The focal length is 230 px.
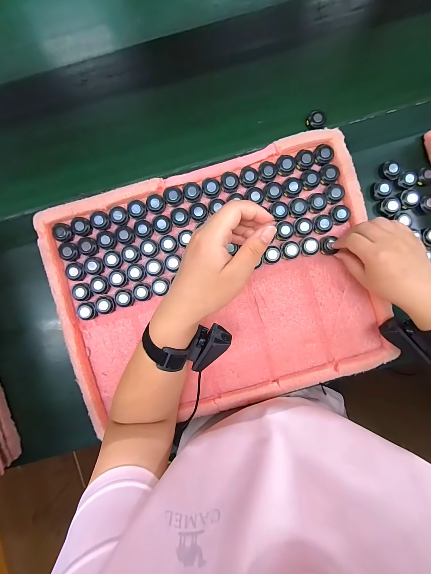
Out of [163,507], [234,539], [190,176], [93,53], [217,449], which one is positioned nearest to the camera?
[234,539]

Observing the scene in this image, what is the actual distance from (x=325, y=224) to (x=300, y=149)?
12.4cm

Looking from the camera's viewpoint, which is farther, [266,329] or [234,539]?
[266,329]

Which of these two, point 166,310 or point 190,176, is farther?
point 190,176

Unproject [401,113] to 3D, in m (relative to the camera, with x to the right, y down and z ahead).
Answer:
(0.315, -0.294, 0.387)

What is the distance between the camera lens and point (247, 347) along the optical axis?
372 millimetres

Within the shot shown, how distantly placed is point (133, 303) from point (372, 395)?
0.870 m

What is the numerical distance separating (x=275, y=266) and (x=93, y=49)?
1.669ft

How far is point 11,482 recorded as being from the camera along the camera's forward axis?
0.463 m

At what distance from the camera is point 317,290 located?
1.214 feet

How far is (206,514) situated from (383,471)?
0.552 feet

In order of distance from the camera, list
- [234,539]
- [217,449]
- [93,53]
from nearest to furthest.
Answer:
[234,539] → [217,449] → [93,53]

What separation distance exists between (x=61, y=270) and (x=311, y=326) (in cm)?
41.1

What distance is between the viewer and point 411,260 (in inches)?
11.03

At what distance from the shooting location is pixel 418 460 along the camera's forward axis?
0.216m

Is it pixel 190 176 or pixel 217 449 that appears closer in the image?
pixel 217 449

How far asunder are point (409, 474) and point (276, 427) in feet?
0.404

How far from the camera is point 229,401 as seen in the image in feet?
1.179

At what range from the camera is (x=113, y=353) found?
374 millimetres

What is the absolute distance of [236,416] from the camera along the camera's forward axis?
314mm

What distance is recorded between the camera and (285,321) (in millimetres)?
370

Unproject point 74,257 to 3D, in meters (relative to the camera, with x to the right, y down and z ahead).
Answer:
(-0.221, -0.047, 0.360)

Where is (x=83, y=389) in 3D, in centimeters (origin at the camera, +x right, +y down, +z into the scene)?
(-20.6, 16.0, 35.8)
